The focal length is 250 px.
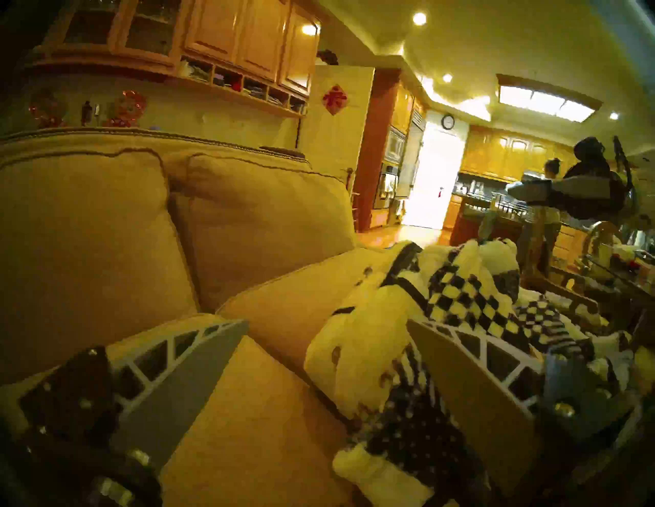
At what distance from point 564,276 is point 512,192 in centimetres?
183.5

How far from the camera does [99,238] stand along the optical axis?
0.924 ft

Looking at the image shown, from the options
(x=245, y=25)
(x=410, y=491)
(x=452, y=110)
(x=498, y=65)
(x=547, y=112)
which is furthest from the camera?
(x=452, y=110)

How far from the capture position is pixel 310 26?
2052 mm

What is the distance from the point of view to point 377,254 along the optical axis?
0.80 m

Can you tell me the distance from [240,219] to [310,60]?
2522mm

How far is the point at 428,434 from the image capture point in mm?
138

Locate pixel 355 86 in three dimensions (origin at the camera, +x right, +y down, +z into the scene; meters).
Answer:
(0.308, -1.785, 2.480)

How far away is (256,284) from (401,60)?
362.8 centimetres

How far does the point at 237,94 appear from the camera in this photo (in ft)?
5.78

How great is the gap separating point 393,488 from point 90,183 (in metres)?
0.47

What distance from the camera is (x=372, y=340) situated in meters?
0.20

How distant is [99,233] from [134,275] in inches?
2.90

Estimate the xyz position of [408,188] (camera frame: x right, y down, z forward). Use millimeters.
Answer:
(1609, -1273, 4774)

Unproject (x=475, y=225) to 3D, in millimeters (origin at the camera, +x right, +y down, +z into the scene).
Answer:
(2145, -420, 3437)

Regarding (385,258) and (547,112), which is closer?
(385,258)

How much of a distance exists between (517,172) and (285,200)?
18.952 ft

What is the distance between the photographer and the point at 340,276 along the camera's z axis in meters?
0.57

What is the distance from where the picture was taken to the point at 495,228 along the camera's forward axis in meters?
3.27

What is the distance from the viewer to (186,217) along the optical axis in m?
0.45

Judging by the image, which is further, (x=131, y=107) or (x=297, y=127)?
(x=297, y=127)

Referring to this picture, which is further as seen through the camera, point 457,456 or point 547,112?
point 547,112

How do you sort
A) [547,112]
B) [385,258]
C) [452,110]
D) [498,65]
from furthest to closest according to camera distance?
[452,110] → [547,112] → [498,65] → [385,258]
